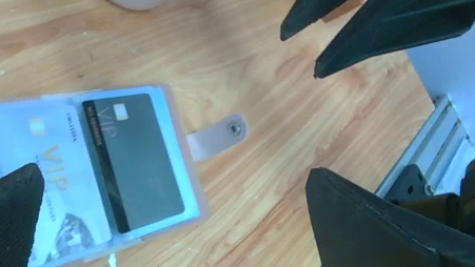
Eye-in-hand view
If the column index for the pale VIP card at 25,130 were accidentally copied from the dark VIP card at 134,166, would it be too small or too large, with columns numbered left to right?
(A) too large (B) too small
A
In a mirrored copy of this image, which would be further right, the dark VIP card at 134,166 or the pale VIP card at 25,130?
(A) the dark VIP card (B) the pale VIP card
B
